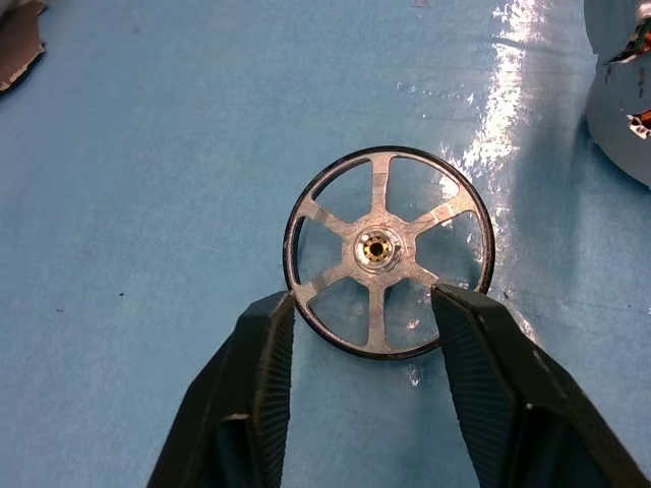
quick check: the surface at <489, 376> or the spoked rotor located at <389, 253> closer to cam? The surface at <489, 376>.
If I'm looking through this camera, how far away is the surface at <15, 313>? 217 millimeters.
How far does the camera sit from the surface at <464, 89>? 201 millimeters.
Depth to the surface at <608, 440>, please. 60 millimeters.
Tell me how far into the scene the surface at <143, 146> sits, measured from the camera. 239 millimeters.
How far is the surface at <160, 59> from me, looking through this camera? 268 millimeters.
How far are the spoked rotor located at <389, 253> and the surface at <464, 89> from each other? 107 millimeters.
